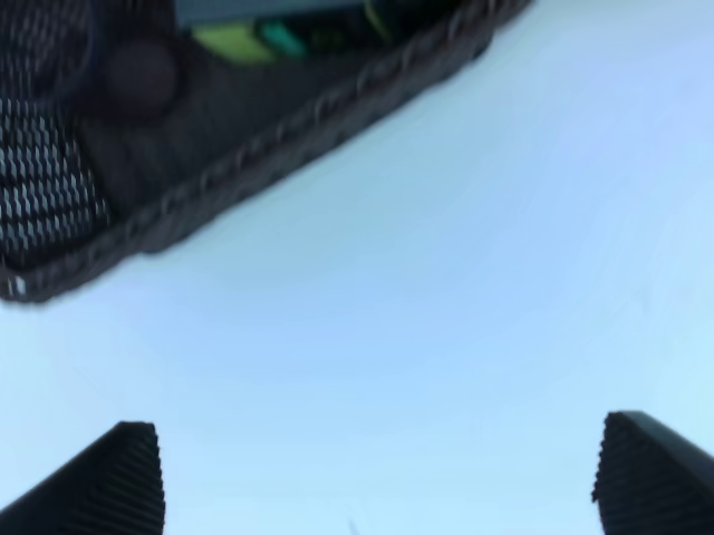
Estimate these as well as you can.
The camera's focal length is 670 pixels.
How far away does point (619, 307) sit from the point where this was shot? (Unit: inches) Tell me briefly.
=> 13.8 inches, roughly.
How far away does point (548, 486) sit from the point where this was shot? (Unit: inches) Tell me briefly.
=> 14.3 inches, roughly.
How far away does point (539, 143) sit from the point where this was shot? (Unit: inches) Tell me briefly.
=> 14.1 inches, roughly.
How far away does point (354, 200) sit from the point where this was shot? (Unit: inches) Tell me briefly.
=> 15.2 inches, roughly.
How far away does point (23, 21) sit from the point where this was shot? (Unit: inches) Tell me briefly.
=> 15.1 inches, roughly.
